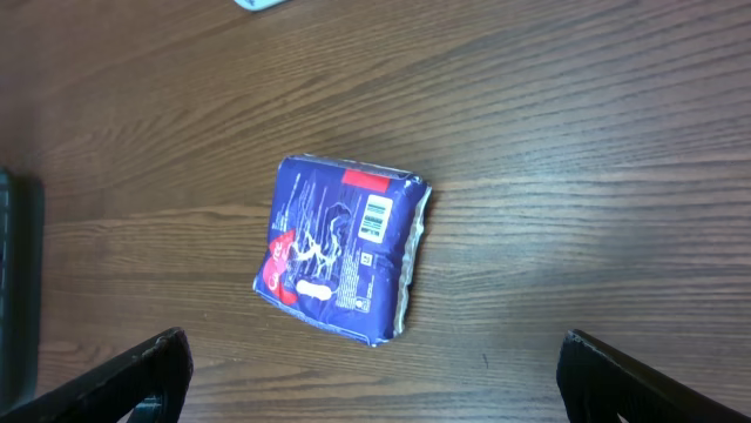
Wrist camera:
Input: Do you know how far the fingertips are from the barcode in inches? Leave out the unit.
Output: 7.5
